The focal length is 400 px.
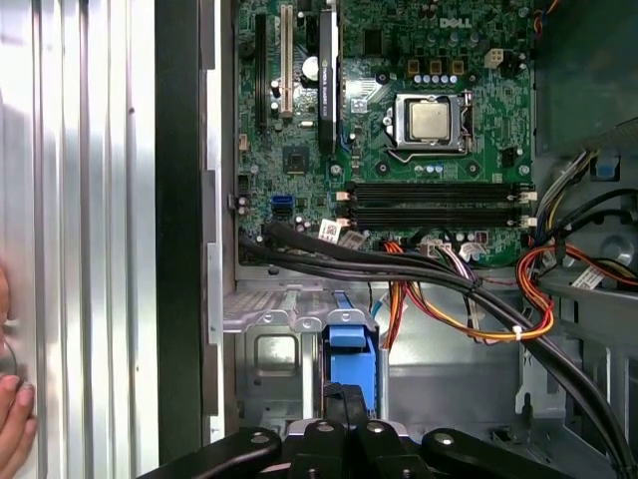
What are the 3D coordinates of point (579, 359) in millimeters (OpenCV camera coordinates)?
(224, 99, 336)

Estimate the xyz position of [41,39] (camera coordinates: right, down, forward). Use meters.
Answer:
(-0.241, -0.177, 0.338)

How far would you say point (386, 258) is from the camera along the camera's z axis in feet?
0.849

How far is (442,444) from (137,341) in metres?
0.307

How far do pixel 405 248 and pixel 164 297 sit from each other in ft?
0.638

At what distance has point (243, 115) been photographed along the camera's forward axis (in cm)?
32.3

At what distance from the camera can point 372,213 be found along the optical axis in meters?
0.320

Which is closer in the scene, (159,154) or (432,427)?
(159,154)

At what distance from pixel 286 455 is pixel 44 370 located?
33.8 centimetres

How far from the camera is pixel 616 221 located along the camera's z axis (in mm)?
340

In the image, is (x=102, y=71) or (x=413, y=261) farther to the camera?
(x=102, y=71)

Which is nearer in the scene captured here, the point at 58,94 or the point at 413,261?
the point at 413,261

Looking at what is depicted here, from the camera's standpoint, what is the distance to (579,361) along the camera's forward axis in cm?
33.5

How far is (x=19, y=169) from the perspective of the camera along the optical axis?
33.8 cm

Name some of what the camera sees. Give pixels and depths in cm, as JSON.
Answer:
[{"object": "metal cage", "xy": [274, 360], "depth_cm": 33.9}, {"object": "blue carrier", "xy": [349, 349], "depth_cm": 18.8}]

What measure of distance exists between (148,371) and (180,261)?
221 millimetres

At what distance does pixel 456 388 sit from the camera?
0.345m

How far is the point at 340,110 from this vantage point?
11.36 inches
